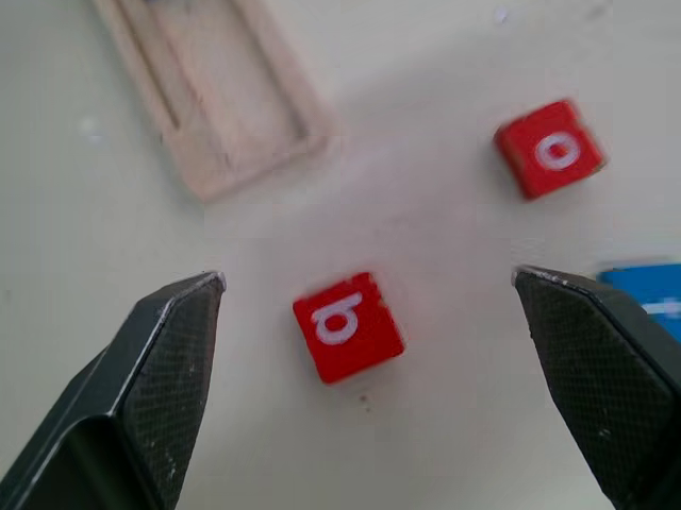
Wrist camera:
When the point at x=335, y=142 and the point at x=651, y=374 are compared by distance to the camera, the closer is the point at x=651, y=374.
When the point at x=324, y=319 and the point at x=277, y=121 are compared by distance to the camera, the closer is the point at x=324, y=319.
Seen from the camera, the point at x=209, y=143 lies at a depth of 16 centimeters.
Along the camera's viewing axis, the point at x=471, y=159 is 16 centimeters out.
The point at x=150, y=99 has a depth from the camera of 17 centimeters.
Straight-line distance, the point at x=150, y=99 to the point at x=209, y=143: 3 centimeters.
